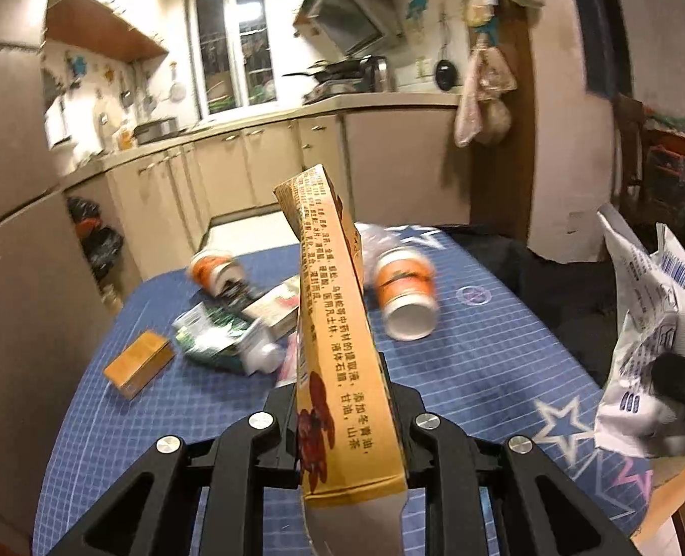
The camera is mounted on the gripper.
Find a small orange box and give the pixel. x=140, y=364
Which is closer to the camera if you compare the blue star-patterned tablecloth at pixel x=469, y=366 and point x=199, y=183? The blue star-patterned tablecloth at pixel x=469, y=366.
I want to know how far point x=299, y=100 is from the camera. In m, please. Approx. 2.493 m.
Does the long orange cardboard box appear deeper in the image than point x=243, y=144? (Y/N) N.
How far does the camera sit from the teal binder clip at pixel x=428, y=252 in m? Not found.
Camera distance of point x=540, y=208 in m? Approx. 0.919 m.
